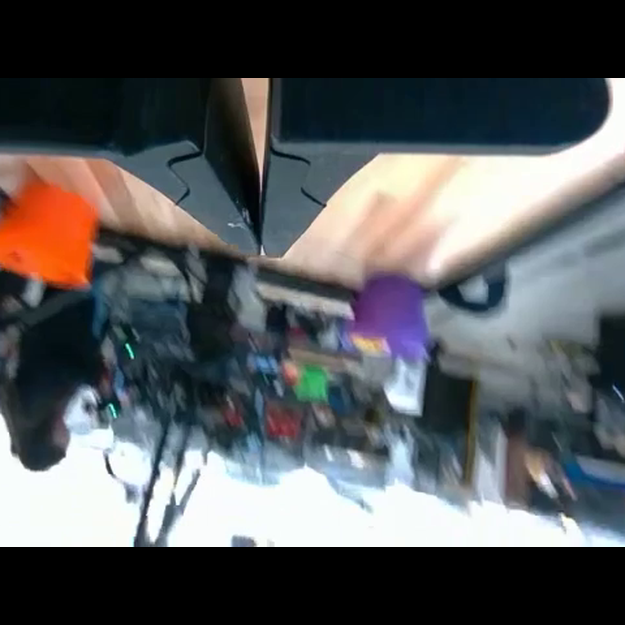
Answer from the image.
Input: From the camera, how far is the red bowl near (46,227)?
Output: 0.59 m
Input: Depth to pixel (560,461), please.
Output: 3.65 m
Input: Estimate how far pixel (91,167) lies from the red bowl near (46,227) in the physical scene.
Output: 0.14 m
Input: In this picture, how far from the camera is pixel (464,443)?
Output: 4.47 m
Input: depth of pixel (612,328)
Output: 2.97 m
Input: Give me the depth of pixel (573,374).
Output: 4.12 m
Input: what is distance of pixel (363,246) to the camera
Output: 0.62 m
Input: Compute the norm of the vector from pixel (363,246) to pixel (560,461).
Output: 3.90 m
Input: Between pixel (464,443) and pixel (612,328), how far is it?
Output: 2.02 m
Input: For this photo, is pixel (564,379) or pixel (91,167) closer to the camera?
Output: pixel (91,167)
